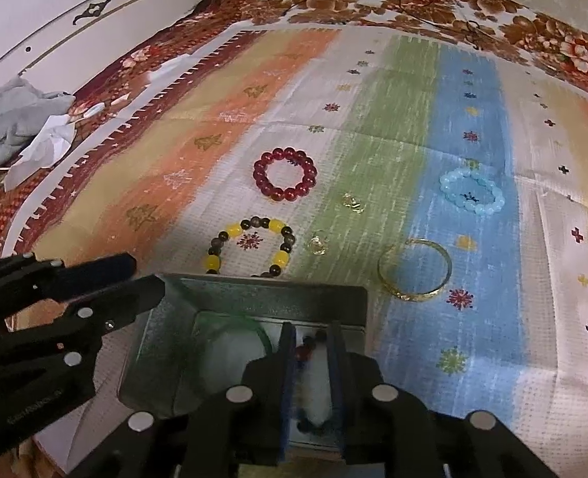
1. Work out how far the spot at pixel (364, 248) is from the camera's viewpoint.
It's 27.6 cm away.
2. Quick one: the spot at pixel (431, 345) nearer the lens than the spot at pixel (276, 101)? True or false?
True
3. Straight-line distance, the spot at pixel (524, 219) to the spot at pixel (123, 169)?
The distance is about 49.6 cm.
4. Distance from the spot at pixel (276, 101) to the spot at pixel (364, 248)?
~28.0 cm
5. How far would I have to move to get from the spot at pixel (521, 132) to the spot at pixel (431, 345) in a straight line?
Straight line: 35.5 cm.
6. Does the spot at pixel (524, 219) fall at a range of less than 49 cm from the camera? True or false?
True
7. Depth of the spot at pixel (521, 132) from the viewer?
Roughly 35.2 cm from the viewpoint.
8. What's the distance from my viewpoint to the spot at pixel (123, 169)?
The spot at pixel (123, 169) sits about 38.9 cm away.
